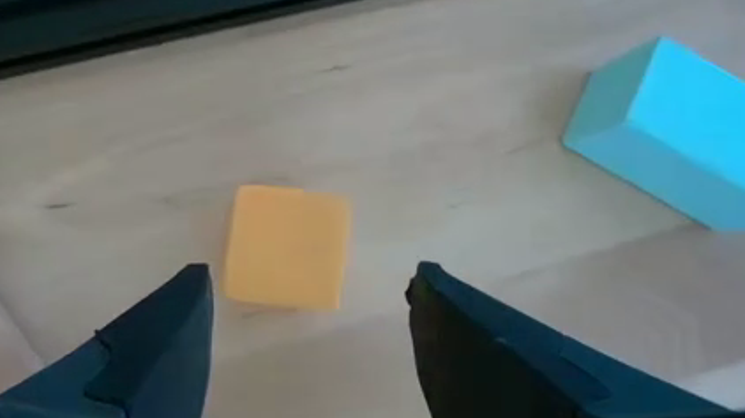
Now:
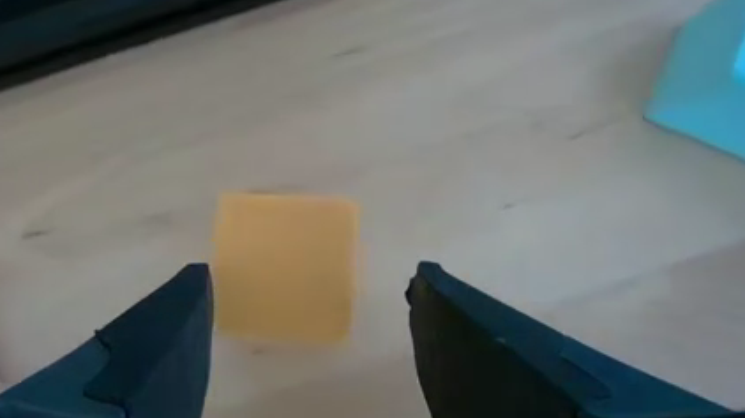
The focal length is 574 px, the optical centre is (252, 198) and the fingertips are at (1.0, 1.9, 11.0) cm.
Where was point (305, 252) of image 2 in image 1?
[309, 238]
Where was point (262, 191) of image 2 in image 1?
[264, 182]
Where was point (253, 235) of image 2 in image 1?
[265, 223]
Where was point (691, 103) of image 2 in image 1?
[597, 137]
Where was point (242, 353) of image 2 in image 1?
[242, 316]
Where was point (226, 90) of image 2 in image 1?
[230, 92]
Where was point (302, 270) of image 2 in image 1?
[307, 253]
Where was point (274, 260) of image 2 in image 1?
[284, 244]
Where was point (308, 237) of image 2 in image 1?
[311, 226]
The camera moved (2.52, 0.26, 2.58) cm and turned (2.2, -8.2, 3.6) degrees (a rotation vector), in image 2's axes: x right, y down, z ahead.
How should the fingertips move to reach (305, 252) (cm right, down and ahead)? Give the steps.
Same point in image 1: (309, 238)
Lens distortion: small
Corrected for the turn = (309, 238) rotated by (-2.2, 8.2, -3.6) degrees = (397, 255)
Shift in x = 397 − 305 = 92 px
Pixels from centre = 397 − 252 = 145 px
Depth = (focal length × move right − pixels from centre × move ahead) / shift = (574 × 2.52 − 145 × 2.58) / 92 = (1446.48 − 374.1) / 92 = 1072.38 / 92 = 11.7 cm
Right of the camera = (x − centre x) × depth / focal length = (305 − 252) × 11.7 / 574 = 1.1 cm
Down from the camera = (y − centre y) × depth / focal length = (252 − 198) × 11.7 / 574 = 1.1 cm
From the fingertips = (right, down, depth) − fingertips = (1.1, 1.1, 11.7) − (1.0, 1.9, 11.0) = (0.1, -0.8, 0.7) cm
If I closed now, would that point be between the fingertips? maybe
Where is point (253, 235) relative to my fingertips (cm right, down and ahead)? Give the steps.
Same point in image 1: (265, 223)
Lens distortion: small
Corrected for the turn = (265, 223) rotated by (-2.2, 8.2, -3.6) degrees = (350, 242)
Shift in x = 350 − 253 = 97 px
Pixels from centre = 350 − 252 = 98 px
Depth = (focal length × move right − pixels from centre × move ahead) / shift = (574 × 2.52 − 98 × 2.58) / 97 = (1446.48 − 252.84) / 97 = 1193.64 / 97 = 12.3 cm
Right of the camera = (x − centre x) × depth / focal length = (253 − 252) × 12.3 / 574 = 0.0 cm
Down from the camera = (y − centre y) × depth / focal length = (235 − 198) × 12.3 / 574 = 0.8 cm
From the fingertips = (right, down, depth) − fingertips = (0.0, 0.8, 12.3) − (1.0, 1.9, 11.0) = (-1.0, -1.1, 1.3) cm
If I closed now, would that point be between the fingertips? no
